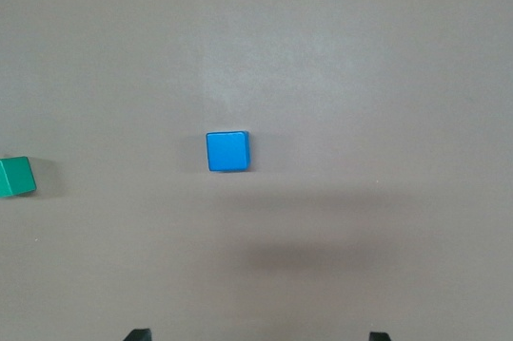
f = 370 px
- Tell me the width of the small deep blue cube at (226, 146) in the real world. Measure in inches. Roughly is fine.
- Maybe 2 in.
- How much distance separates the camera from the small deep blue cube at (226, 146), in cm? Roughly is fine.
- Maybe 48 cm.
